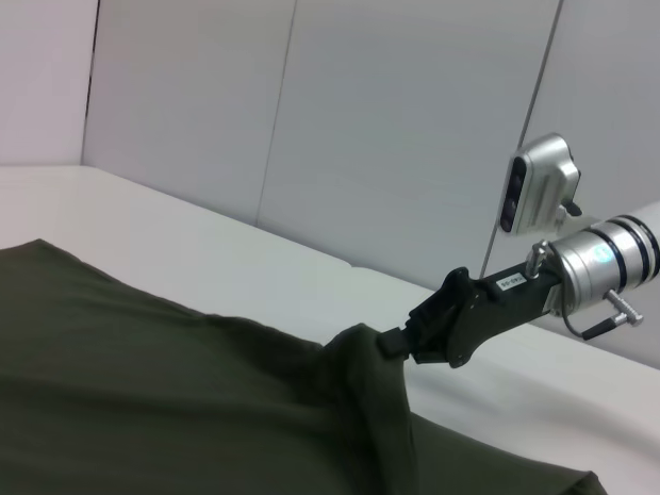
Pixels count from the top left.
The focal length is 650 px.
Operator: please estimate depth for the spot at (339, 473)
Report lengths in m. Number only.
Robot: 0.446
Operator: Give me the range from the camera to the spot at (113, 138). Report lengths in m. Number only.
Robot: 1.148
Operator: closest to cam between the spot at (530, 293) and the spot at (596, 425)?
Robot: spot at (530, 293)
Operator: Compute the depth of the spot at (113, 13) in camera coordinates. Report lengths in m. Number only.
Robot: 1.096
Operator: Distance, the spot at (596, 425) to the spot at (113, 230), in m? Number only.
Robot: 0.626
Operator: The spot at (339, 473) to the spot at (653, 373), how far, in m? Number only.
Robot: 0.507
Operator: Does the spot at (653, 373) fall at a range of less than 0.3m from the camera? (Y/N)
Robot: N
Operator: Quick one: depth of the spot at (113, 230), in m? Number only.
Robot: 0.869
